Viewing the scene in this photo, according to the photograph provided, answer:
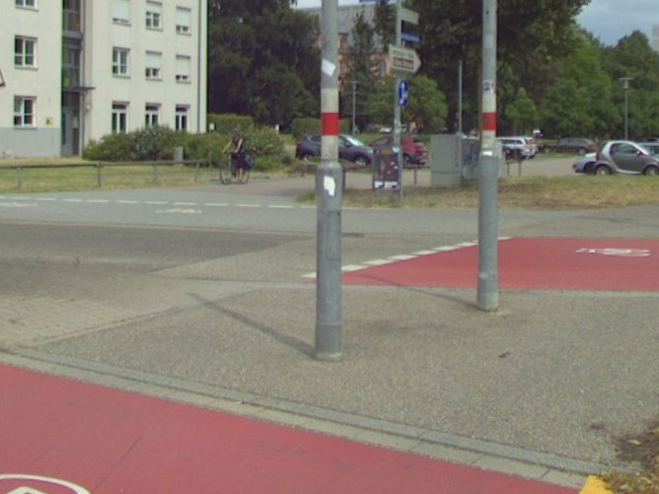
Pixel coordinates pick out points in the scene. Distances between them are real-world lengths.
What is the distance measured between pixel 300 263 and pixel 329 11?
18.1 feet

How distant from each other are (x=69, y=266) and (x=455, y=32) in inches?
559

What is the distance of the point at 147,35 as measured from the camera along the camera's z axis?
51.8 m

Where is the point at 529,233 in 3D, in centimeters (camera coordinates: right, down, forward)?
(317, -26, 1634)

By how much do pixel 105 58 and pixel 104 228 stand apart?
114ft

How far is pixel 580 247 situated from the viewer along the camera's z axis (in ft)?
45.8

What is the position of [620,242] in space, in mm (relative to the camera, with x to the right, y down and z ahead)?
(4153, -112, 14841)

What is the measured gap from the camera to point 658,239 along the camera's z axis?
51.4 feet

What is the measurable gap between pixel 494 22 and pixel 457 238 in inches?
379

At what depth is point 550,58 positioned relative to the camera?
71.0 ft

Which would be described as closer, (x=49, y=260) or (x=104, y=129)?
(x=49, y=260)

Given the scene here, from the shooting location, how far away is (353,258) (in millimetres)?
12164

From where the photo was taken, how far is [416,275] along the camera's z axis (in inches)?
420

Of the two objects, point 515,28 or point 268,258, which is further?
point 515,28

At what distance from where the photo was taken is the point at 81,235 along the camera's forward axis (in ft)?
47.5

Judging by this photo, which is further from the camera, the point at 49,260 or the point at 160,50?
the point at 160,50

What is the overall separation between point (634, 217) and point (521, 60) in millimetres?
6135

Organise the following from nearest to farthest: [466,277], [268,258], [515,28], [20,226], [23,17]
1. [466,277]
2. [268,258]
3. [20,226]
4. [515,28]
5. [23,17]

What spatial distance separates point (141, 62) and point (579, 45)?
33.5 meters

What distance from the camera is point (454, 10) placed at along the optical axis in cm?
2232

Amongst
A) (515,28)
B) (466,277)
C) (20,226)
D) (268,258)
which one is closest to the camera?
(466,277)

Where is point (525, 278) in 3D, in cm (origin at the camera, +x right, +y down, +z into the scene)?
(200, 29, 1062)

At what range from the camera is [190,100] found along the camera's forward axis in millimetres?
55988
